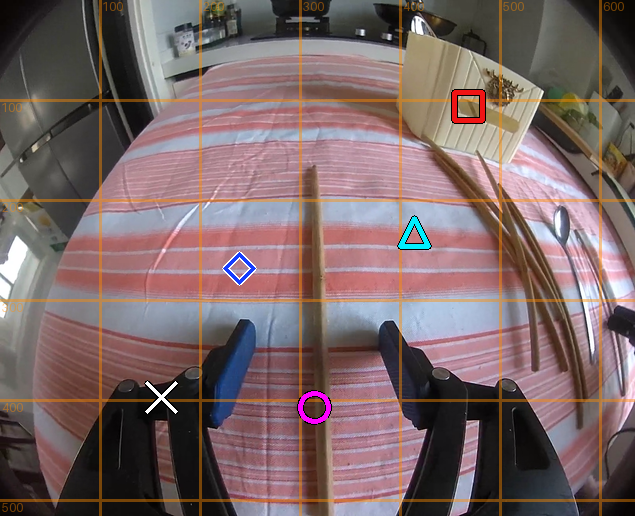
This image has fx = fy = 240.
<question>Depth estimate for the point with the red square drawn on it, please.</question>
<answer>17.9 cm</answer>
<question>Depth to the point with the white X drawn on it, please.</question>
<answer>6.3 cm</answer>
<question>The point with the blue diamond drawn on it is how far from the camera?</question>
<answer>13.8 cm</answer>
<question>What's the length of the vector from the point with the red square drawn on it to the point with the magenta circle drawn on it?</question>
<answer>29.0 cm</answer>
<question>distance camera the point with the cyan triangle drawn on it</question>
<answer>15.7 cm</answer>
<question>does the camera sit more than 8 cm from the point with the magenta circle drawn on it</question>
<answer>yep</answer>
